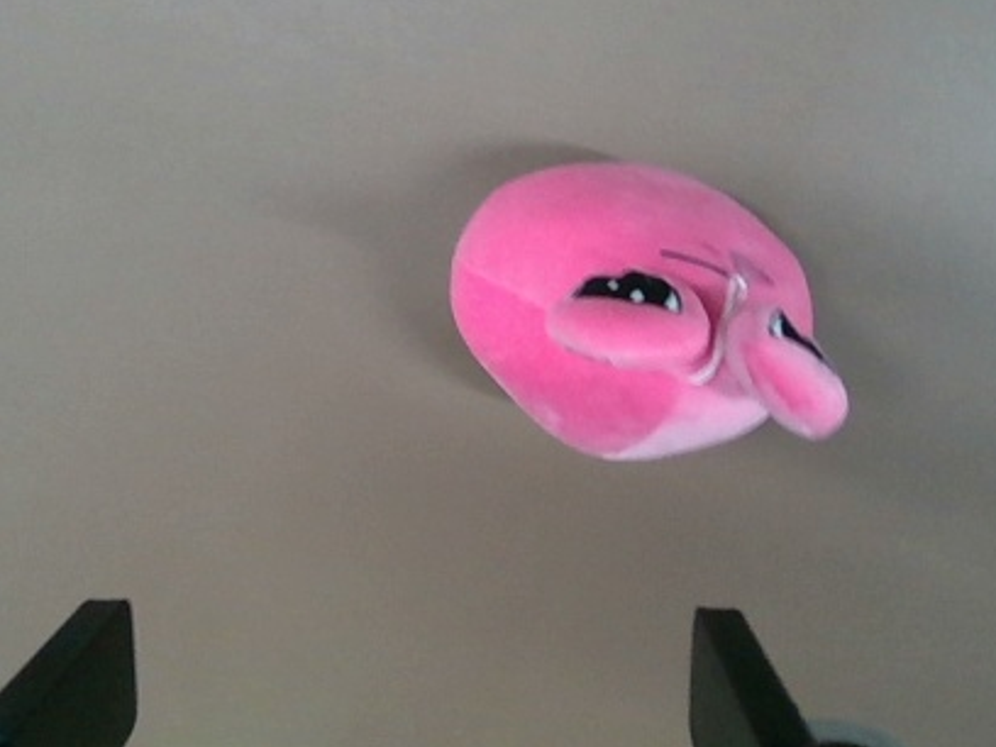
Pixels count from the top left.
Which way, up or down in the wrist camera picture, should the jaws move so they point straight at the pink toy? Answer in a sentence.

Shift up, then it points at the pink toy.

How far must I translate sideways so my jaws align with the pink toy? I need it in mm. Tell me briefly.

For the pink toy: 73 mm right.

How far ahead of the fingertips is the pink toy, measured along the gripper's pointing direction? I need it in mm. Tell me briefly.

233 mm or so.

